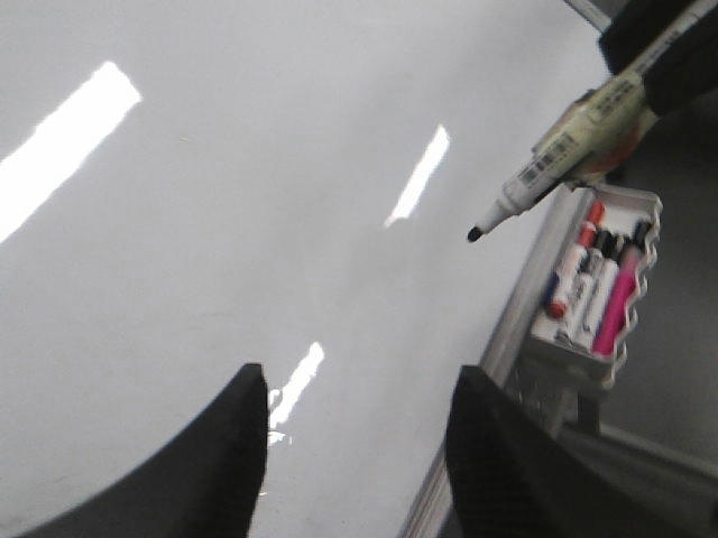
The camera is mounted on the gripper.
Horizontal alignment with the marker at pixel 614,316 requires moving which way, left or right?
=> right
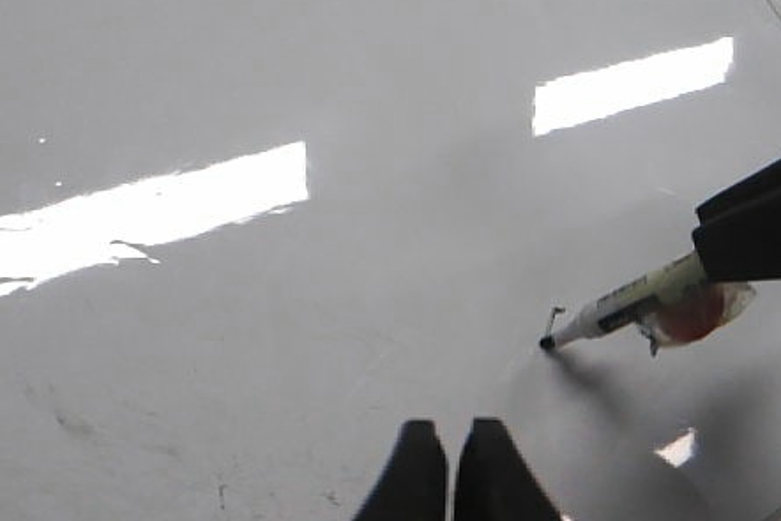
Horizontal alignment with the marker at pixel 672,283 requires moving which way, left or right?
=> right
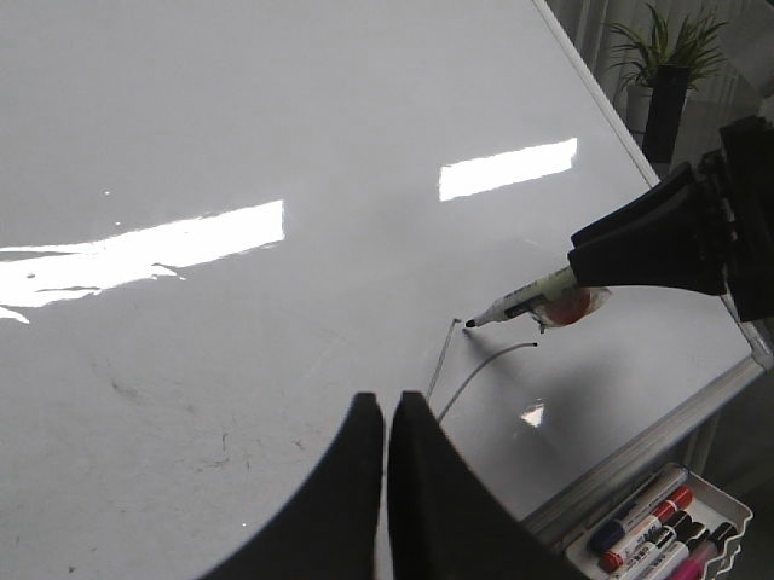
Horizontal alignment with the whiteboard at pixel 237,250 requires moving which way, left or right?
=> left
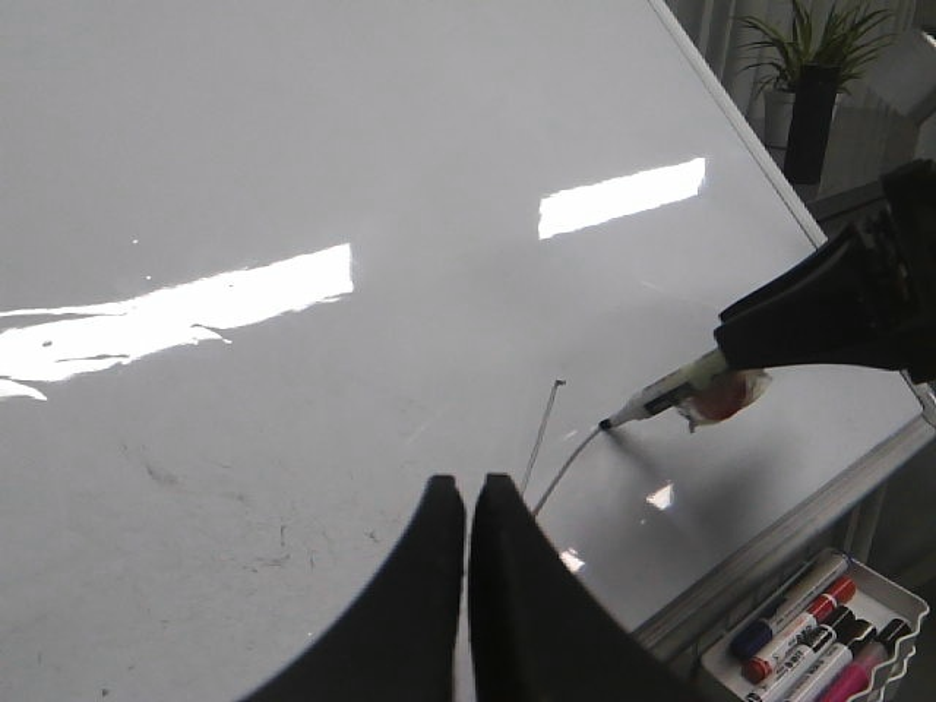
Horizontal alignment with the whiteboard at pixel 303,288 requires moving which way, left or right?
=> left
